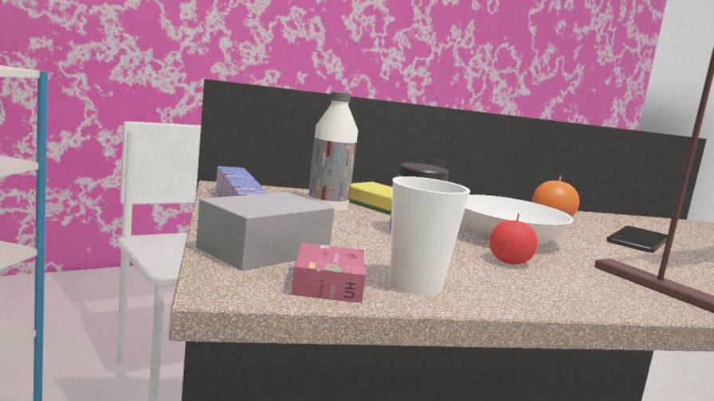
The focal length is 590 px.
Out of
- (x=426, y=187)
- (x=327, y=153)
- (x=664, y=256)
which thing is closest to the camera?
(x=426, y=187)

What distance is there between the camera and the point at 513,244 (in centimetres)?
72.1

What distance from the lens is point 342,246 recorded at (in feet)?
2.408

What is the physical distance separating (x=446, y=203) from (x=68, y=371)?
6.114 ft

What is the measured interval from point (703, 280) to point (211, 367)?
0.980 m

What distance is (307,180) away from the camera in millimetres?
1264

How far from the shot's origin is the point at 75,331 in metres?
2.272

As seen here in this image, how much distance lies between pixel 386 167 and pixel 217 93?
0.389 m

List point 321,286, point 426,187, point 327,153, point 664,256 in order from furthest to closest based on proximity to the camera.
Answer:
point 327,153 > point 664,256 > point 426,187 > point 321,286

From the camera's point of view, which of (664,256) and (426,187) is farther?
(664,256)

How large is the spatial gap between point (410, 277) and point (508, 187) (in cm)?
83.3

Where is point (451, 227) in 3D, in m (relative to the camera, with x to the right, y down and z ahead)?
(0.093, 0.026, 0.584)

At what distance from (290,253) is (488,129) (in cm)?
79.8

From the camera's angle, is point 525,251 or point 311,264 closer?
point 311,264

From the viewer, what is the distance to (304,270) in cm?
55.1

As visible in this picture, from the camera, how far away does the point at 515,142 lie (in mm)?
1346

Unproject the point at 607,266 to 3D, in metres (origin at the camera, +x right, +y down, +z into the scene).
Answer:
(0.324, 0.086, 0.766)

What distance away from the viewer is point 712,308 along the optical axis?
661 mm

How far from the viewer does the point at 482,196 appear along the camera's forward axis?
94.3 cm

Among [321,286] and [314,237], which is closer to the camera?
[321,286]

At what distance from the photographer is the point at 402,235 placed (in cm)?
59.1

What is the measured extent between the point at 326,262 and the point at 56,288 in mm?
2465

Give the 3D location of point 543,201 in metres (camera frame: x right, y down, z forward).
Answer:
(0.318, 0.002, 1.015)
